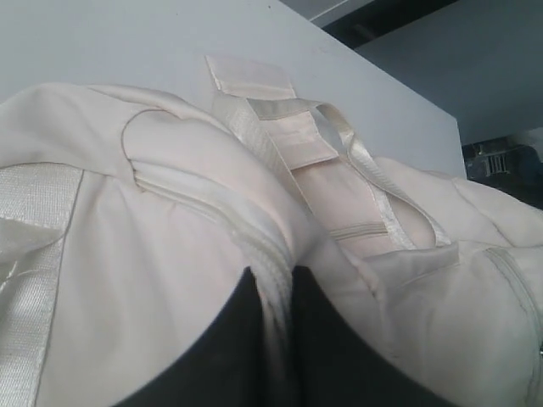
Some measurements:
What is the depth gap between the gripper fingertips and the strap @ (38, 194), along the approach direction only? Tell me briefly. 10.5 cm forward.
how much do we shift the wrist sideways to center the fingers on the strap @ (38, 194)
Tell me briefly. Something like 12.3 cm left.
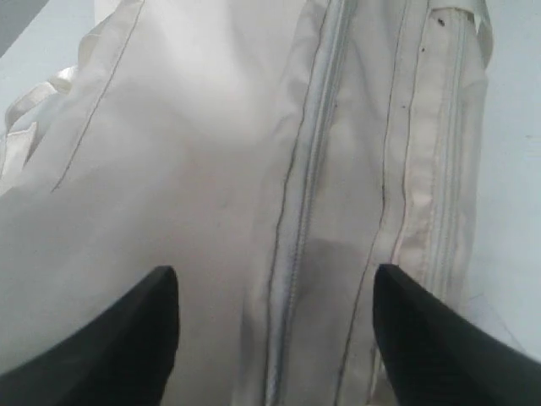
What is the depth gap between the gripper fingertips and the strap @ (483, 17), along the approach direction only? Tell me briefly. 13.8 cm forward.
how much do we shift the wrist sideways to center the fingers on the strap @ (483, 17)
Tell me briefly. Something like 11.2 cm right.
